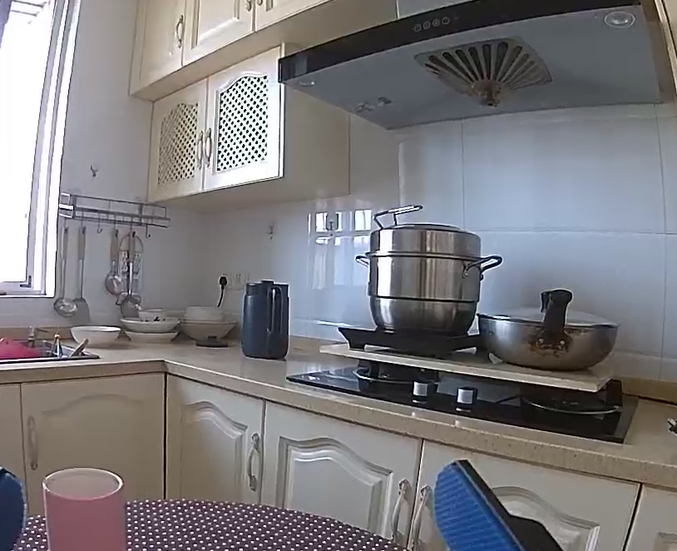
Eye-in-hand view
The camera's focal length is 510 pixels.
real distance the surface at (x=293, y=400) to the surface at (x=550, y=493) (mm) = 565
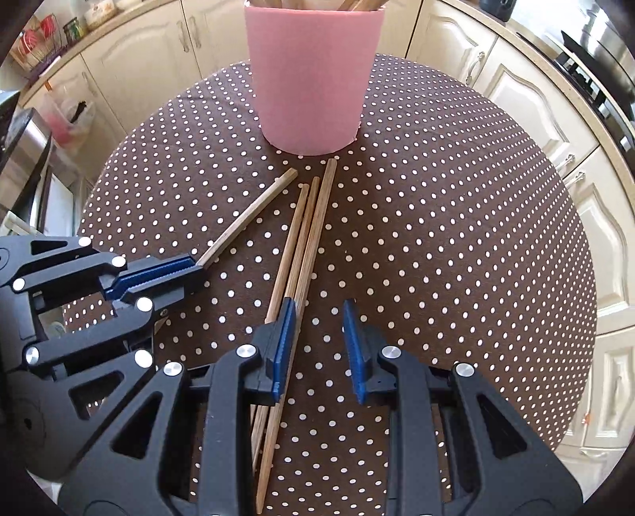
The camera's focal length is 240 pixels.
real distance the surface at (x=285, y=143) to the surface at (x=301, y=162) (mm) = 18
